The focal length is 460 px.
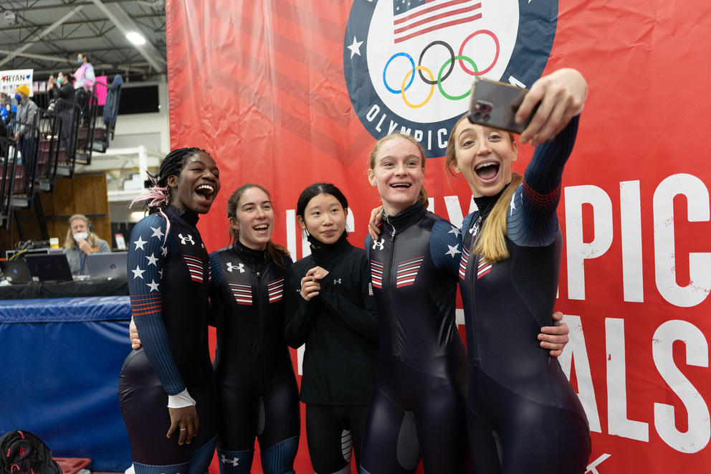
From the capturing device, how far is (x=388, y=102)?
8.64ft

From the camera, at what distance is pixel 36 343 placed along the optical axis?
326 centimetres

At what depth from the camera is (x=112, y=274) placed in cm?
497

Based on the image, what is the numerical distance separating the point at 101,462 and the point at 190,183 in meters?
2.38

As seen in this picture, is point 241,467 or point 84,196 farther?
point 84,196

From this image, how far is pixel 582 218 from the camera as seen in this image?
83.5 inches

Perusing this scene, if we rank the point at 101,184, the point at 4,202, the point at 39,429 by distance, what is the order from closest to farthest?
the point at 39,429 < the point at 4,202 < the point at 101,184

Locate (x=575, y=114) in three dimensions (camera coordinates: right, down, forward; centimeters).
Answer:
(49, -27, 101)

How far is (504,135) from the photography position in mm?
1610

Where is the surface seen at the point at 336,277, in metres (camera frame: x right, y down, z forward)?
(-0.09, 0.18, 2.07)

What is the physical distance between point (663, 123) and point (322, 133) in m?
1.76

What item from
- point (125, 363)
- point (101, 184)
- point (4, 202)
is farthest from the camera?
point (101, 184)

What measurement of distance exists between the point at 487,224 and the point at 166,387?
1332 mm

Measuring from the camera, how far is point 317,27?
2.83 meters

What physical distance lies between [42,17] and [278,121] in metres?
14.0

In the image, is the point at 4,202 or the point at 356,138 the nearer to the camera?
the point at 356,138

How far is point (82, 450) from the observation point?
3215mm

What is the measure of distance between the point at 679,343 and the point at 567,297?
456mm

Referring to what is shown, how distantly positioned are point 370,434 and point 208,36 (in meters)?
2.79

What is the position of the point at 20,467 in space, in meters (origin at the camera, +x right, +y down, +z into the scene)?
(-1.94, 1.33, 2.65)

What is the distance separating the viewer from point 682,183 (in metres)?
1.89

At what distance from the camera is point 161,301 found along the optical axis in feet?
5.95

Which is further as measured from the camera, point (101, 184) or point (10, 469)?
point (101, 184)
